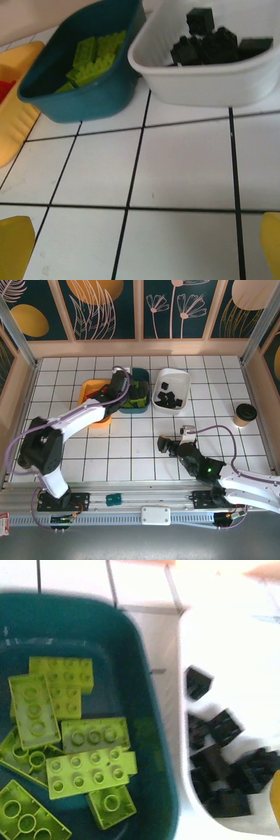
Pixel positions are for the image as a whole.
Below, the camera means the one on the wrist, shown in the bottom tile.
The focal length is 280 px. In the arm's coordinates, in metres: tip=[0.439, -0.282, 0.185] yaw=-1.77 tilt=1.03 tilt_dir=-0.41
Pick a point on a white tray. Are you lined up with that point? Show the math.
White tray: at (235, 653)
Spot straight below the gripper: (65, 821)
Gap right in the image ≈ 0.204 m
Gap up in the image ≈ 0.212 m
Image right, in the arm's axes = (cos(yaw), sin(yaw)) = (cos(-1.77), sin(-1.77)) = (-0.198, -0.980)
Image up, in the arm's axes = (-sin(yaw), cos(yaw)) = (0.980, -0.198)
Move = gap right · image right + gap up · image up = 0.204 · (-0.198, -0.980) + 0.212 · (0.980, -0.198) = (0.167, -0.242) m
Target = tip + move = (0.439, -0.282) + (0.167, -0.242) = (0.606, -0.524) m
Distance to move = √(0.167² + (-0.242)²) = 0.294 m
Lined up (within 0.02 m)? 0.294 ≥ 0.02, so no
